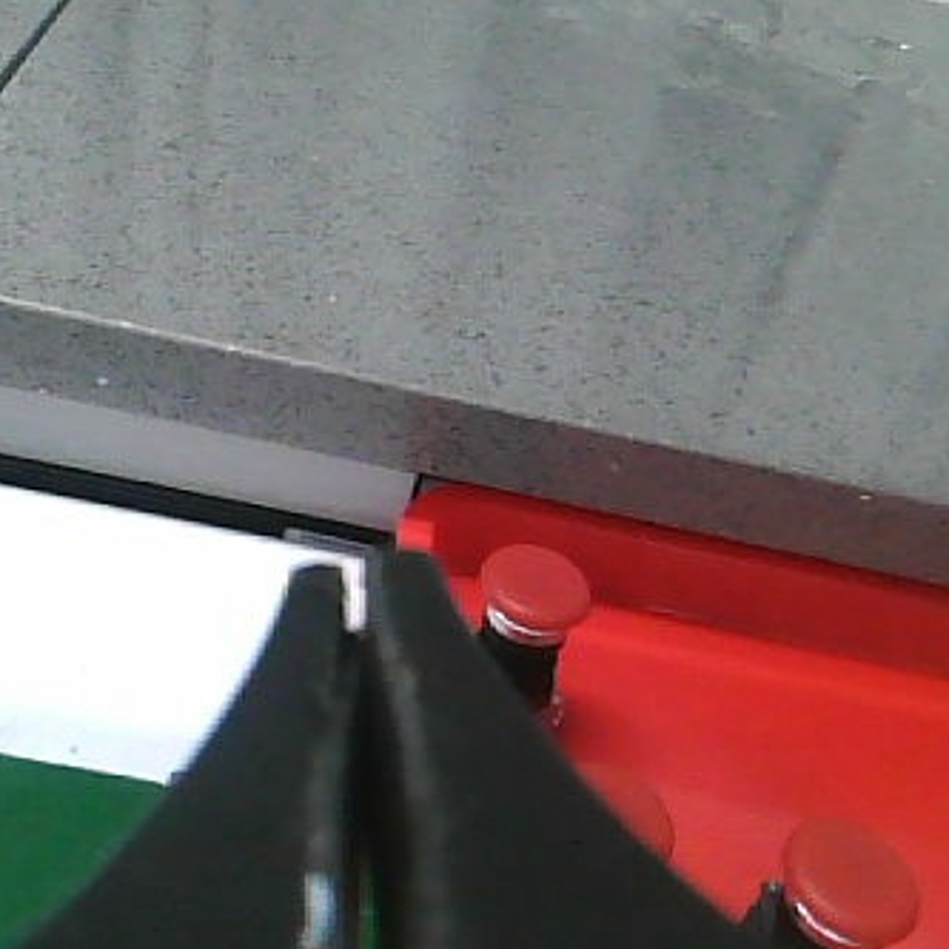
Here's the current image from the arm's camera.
Looking at the image, does the red button at pixel (850,887) sit to the right of the end effector? Answer in JSON.
=> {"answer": true}
you need to point at the red button at pixel (850,887) - up or down in your camera picture? Answer in JSON.
=> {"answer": "down"}
